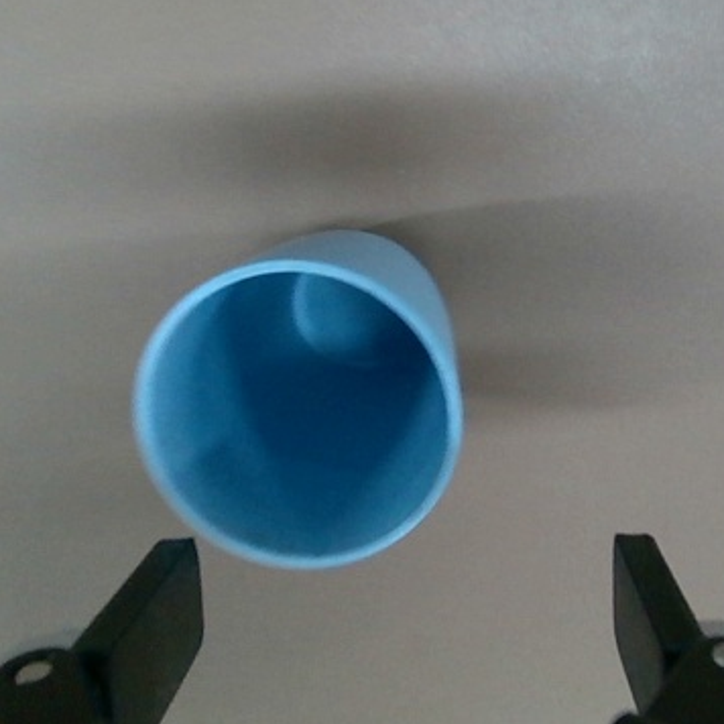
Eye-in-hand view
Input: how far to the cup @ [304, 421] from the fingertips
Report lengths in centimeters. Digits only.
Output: 11
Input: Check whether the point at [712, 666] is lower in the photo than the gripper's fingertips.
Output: yes
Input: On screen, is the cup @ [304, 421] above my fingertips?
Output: yes
